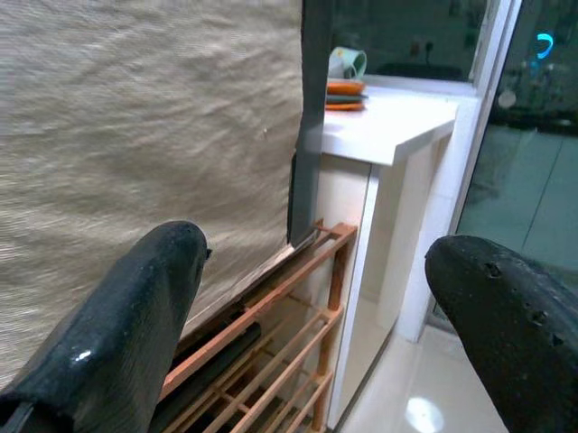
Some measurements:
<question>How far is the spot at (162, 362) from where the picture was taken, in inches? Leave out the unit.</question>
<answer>3.0</answer>
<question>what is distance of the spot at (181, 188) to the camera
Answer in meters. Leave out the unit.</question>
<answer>0.290</answer>
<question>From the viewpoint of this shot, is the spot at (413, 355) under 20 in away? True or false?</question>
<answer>False.</answer>
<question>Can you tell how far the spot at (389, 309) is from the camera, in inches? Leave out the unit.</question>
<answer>40.0</answer>
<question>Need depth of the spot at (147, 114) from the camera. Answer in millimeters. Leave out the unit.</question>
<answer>248</answer>
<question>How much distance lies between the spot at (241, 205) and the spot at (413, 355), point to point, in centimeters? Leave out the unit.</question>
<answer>101.6</answer>
